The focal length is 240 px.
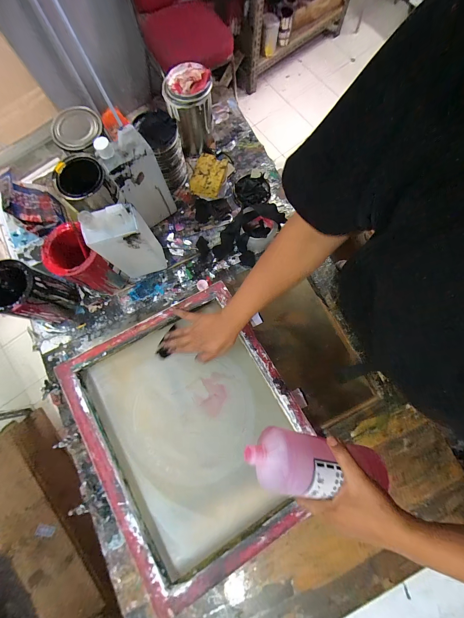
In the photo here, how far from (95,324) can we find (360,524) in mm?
622

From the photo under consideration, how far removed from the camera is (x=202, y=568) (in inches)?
17.70

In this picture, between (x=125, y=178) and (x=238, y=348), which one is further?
(x=238, y=348)

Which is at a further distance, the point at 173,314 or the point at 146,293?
the point at 146,293

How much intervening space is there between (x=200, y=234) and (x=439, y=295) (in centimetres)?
55.0

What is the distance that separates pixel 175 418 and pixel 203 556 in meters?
0.249

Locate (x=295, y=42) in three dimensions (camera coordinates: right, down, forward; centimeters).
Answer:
(42.5, -178.0, 161.8)

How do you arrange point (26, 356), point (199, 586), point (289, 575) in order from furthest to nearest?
point (26, 356), point (289, 575), point (199, 586)

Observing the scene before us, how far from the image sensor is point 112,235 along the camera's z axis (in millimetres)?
417

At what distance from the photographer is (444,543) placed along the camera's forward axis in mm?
273

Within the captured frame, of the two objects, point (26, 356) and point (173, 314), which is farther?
point (26, 356)

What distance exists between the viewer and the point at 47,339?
59.3 centimetres

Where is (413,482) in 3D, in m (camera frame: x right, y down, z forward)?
(0.385, 0.370, 0.516)

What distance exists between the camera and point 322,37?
5.715 ft

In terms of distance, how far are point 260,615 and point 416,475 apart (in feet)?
1.379

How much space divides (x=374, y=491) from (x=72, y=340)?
0.657 meters

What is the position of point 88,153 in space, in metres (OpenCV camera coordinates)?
(-0.300, -0.326, 0.508)

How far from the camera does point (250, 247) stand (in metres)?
0.608

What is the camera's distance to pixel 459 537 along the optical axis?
276 mm

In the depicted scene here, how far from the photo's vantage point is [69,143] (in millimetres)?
511

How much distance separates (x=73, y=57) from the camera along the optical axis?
1257 millimetres

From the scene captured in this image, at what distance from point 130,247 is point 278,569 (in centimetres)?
70.6

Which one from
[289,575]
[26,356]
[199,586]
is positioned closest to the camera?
[199,586]
